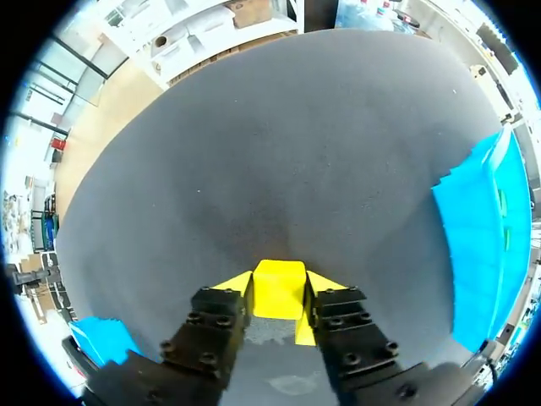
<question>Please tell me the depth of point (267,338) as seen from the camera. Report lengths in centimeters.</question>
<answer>around 12.3 cm</answer>
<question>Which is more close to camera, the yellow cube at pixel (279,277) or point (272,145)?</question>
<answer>the yellow cube at pixel (279,277)</answer>
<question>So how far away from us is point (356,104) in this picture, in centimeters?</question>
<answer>around 13.1 cm</answer>
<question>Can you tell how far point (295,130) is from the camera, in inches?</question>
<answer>around 5.2 in</answer>
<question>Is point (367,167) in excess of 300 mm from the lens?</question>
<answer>no</answer>
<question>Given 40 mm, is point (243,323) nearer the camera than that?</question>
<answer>no</answer>
